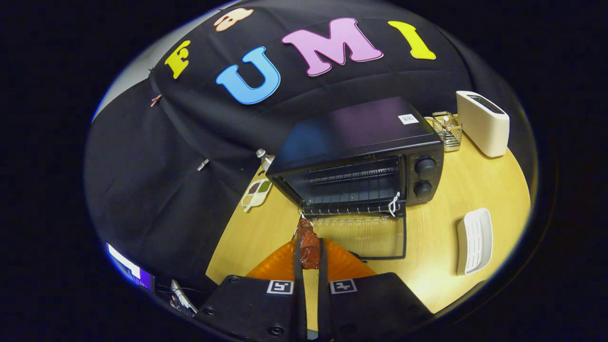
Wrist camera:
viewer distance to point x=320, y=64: 487 mm
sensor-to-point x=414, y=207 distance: 293 mm
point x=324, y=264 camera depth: 92 mm
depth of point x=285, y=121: 748 mm
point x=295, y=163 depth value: 297 mm
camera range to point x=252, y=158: 925 mm
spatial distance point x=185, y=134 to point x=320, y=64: 904 mm
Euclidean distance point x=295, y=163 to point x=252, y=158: 714 mm
